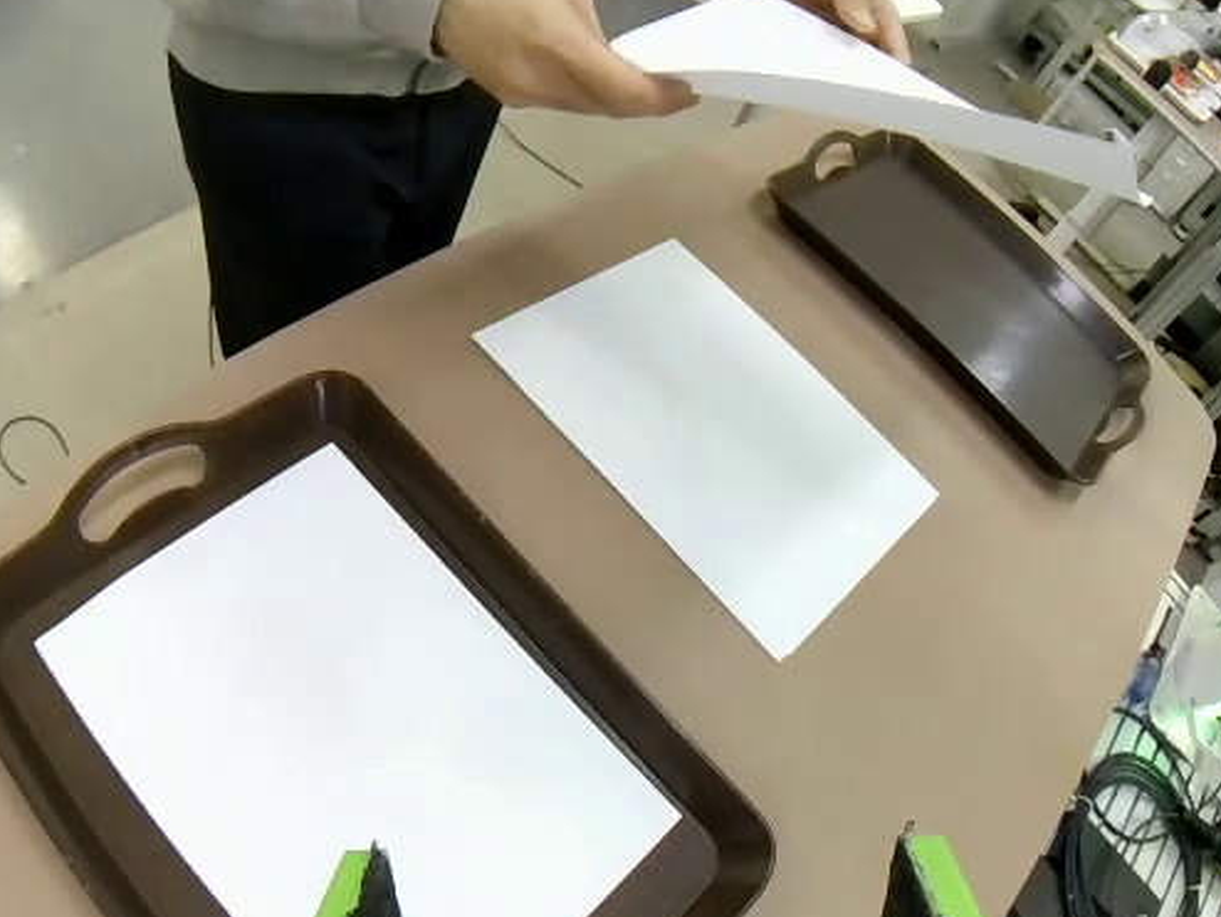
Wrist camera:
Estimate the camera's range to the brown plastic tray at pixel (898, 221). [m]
0.809 meters

